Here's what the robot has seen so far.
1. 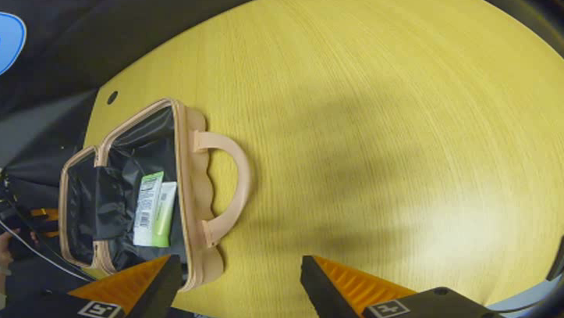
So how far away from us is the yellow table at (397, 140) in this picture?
24 cm.
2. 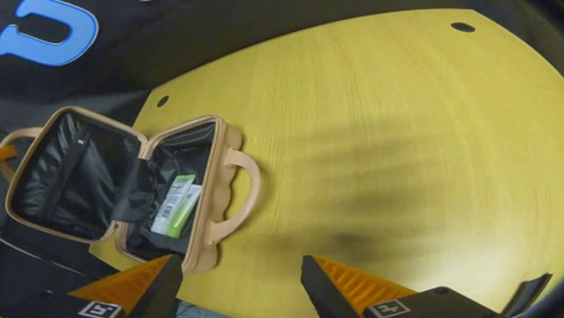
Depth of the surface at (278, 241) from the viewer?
31 cm.
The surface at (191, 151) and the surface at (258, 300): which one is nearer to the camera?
The surface at (258, 300).
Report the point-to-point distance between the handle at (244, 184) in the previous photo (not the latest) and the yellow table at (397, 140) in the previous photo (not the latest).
19 cm.
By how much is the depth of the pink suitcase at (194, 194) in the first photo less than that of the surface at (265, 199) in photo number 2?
9 cm.
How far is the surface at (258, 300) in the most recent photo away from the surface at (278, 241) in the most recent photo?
10 cm.
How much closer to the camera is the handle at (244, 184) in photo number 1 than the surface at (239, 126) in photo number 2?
20 cm.
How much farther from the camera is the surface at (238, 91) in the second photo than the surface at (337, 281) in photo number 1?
41 cm.
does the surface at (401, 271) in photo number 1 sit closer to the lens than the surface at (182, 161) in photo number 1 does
Yes.
